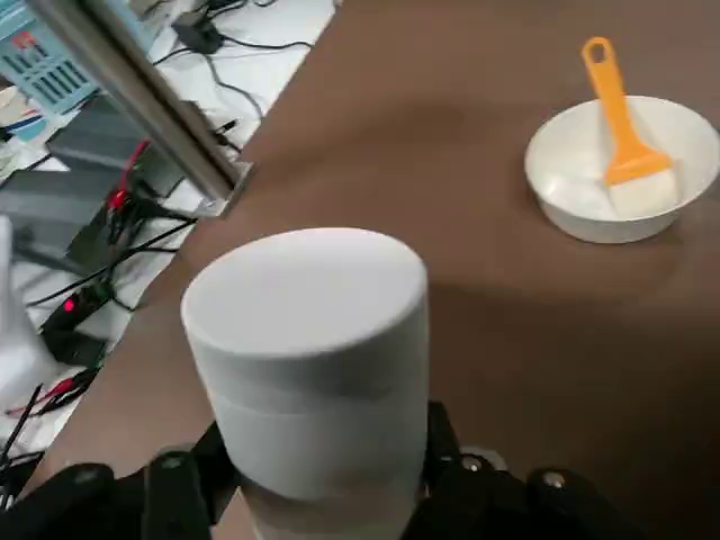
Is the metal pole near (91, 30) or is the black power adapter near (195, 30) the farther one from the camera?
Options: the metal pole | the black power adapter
the black power adapter
